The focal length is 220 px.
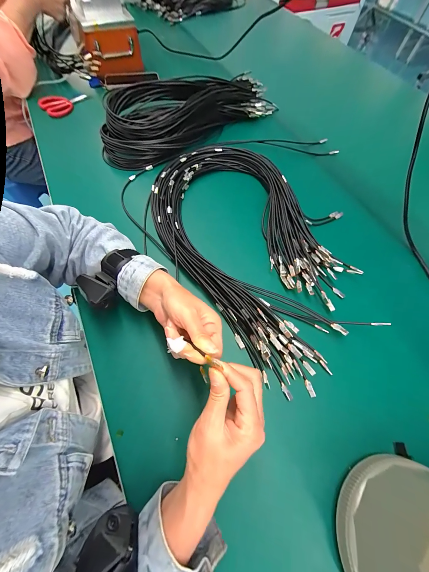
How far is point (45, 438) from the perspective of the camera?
8.49 inches

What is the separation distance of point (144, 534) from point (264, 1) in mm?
2044

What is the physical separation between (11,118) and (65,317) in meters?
0.873

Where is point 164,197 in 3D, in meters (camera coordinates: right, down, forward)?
(-0.105, -0.185, 0.461)

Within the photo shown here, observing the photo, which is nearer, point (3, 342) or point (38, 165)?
point (3, 342)

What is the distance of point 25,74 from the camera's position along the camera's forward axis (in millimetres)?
594

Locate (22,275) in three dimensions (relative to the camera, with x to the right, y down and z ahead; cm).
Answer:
(-20.0, -1.1, 22.9)

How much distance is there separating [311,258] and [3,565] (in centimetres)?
48.7

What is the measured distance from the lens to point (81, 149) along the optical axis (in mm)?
778

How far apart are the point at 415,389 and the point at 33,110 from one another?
1.217m

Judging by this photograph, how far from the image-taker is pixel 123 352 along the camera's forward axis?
1.142 feet

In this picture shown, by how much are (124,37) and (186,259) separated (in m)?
0.808

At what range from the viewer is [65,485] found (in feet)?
0.675

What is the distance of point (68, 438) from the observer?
0.234 m

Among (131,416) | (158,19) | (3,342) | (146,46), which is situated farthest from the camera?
(158,19)

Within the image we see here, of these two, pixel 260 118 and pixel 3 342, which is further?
pixel 260 118

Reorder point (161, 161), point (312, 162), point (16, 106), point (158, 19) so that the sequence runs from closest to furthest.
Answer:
point (161, 161)
point (312, 162)
point (16, 106)
point (158, 19)

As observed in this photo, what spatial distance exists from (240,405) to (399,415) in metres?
0.283

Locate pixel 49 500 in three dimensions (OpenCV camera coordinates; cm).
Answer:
(-13.9, 18.1, 18.5)

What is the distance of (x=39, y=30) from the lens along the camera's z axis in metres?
0.714

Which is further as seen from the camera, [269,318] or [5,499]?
[269,318]

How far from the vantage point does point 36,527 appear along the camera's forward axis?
0.168m

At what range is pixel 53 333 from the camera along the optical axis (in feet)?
0.873
